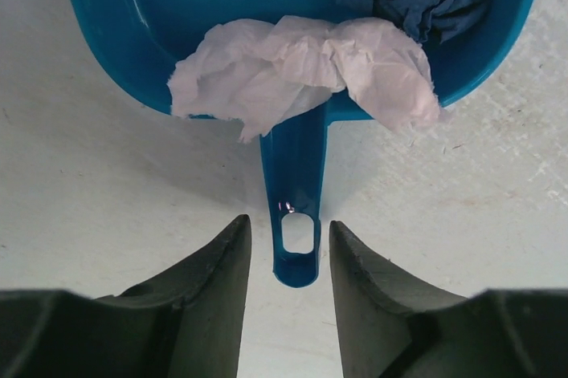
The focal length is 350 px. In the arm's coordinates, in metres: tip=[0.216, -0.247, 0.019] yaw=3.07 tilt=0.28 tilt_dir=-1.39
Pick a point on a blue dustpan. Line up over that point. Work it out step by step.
Blue dustpan: at (144, 28)
Spot straight below the gripper: (288, 227)
Gap right in the picture ≈ -0.045 m
Gap up in the picture ≈ 0.079 m
Picture right, in the arm's axes = (cos(yaw), sin(yaw)) = (cos(3.07), sin(3.07)) = (-0.997, 0.072)
Picture up, in the arm's axes = (-sin(yaw), cos(yaw)) = (-0.072, -0.997)
Move = gap right · picture right + gap up · picture up = -0.045 · (-0.997, 0.072) + 0.079 · (-0.072, -0.997) = (0.039, -0.082) m
New position = tip + move = (0.216, -0.247) + (0.039, -0.082) = (0.255, -0.329) m
Length of the move = √(0.039² + (-0.082)²) = 0.091 m
Already lined up (within 0.02 m)? 0.091 ≥ 0.02, so no
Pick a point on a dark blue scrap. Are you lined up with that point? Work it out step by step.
Dark blue scrap: at (433, 16)
Spot straight below the gripper: (288, 227)
Gap right in the picture ≈ 0.044 m
Gap up in the picture ≈ 0.083 m
Picture right, in the arm's axes = (cos(yaw), sin(yaw)) = (cos(3.07), sin(3.07)) = (-0.997, 0.072)
Picture up, in the arm's axes = (-sin(yaw), cos(yaw)) = (-0.072, -0.997)
Move = gap right · picture right + gap up · picture up = 0.044 · (-0.997, 0.072) + 0.083 · (-0.072, -0.997) = (-0.050, -0.080) m
New position = tip + move = (0.216, -0.247) + (-0.050, -0.080) = (0.166, -0.327) m
Length of the move = √((-0.050)² + (-0.080)²) = 0.094 m
Lined up (within 0.02 m)? 0.094 ≥ 0.02, so no
